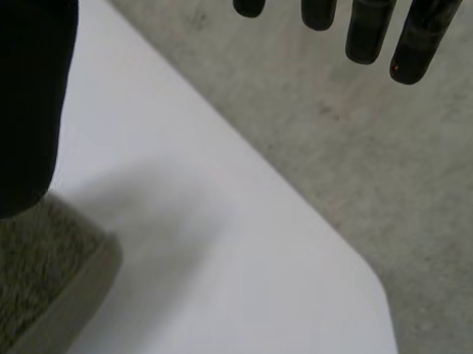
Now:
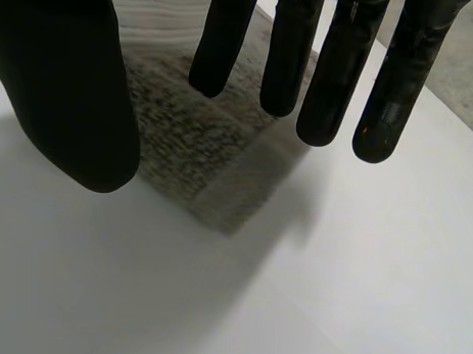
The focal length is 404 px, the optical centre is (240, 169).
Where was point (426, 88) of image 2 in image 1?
[279, 177]
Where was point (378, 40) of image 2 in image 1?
[231, 124]
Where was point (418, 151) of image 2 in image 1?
[240, 300]
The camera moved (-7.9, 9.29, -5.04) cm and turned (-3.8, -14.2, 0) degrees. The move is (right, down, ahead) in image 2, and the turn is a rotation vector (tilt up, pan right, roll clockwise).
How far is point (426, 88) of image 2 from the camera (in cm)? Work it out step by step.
Same point in image 1: (279, 177)
Lens distortion: small
Corrected for the turn = (279, 177) rotated by (3.8, 14.2, 0) degrees = (385, 150)
Disparity in y = 150 - 88 = 62 px
Pixels from centre = 150 - 169 = -19 px
Depth = (focal length * move down - pixels from centre * move ahead) / disparity = (404 * 9.29 - (-19) * (-5.04)) / 62 = (3753.16 - 95.76) / 62 = 3657.4 / 62 = 59.0 cm
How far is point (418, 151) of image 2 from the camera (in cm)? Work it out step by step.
Same point in image 1: (240, 300)
Lens distortion: small
Corrected for the turn = (240, 300) rotated by (3.8, 14.2, 0) degrees = (341, 274)
Disparity in y = 274 - 151 = 123 px
Pixels from centre = 274 - 169 = 105 px
Depth = (focal length * move down - pixels from centre * move ahead) / disparity = (404 * 9.29 - 105 * (-5.04)) / 123 = (3753.16 - (-529.2)) / 123 = 4282.36 / 123 = 34.8 cm
